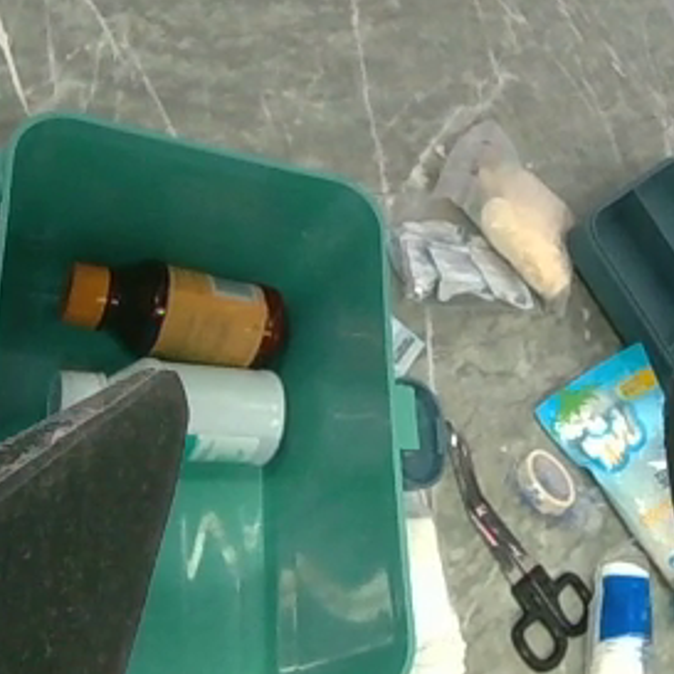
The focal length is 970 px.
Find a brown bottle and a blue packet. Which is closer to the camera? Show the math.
Brown bottle: at (178, 314), depth ≈ 44.3 cm
Blue packet: at (601, 418), depth ≈ 60.4 cm
Depths: 44.3 < 60.4
Answer: brown bottle
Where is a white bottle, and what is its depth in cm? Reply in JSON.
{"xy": [623, 606], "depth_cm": 53.9}
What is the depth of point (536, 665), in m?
0.521
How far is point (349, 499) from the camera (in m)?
0.403
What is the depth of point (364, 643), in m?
0.371
